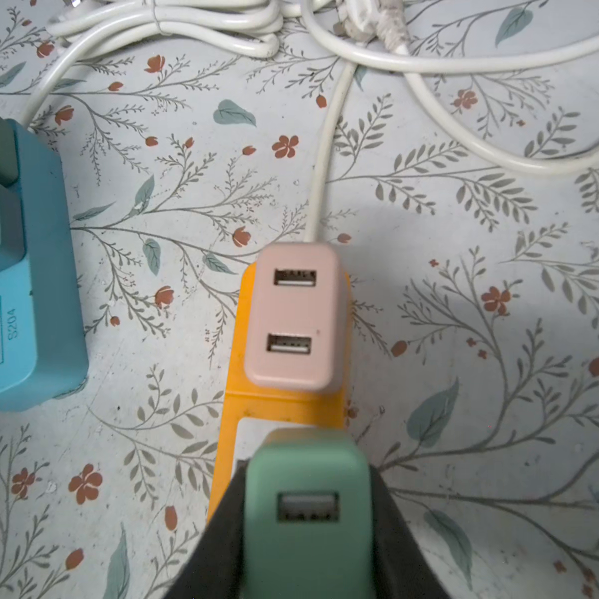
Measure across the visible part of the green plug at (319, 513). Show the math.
Real span ≈ 2.5 cm
Edge pixels: (244, 513), (372, 513)
Span in pixels = 372 - 244 = 128 px
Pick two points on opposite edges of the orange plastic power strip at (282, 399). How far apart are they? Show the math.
Real span ≈ 4.9 cm
Edge pixels: (225, 391), (344, 408)
Span in pixels = sqrt((344 - 225)^2 + (408 - 391)^2) = 120 px
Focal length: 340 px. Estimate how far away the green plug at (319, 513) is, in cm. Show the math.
Depth = focal length * real span / span in pixels = 340 * 2.5 / 128 = 6.6 cm
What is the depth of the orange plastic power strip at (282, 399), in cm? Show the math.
Depth = focal length * real span / span in pixels = 340 * 4.9 / 120 = 13.9 cm
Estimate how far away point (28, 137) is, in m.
0.208
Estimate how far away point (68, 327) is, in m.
0.180
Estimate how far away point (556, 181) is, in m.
0.173
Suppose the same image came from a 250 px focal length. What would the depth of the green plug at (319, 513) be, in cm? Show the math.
Depth = focal length * real span / span in pixels = 250 * 2.5 / 128 = 4.9 cm
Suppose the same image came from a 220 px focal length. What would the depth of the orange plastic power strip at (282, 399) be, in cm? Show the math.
Depth = focal length * real span / span in pixels = 220 * 4.9 / 120 = 9.0 cm
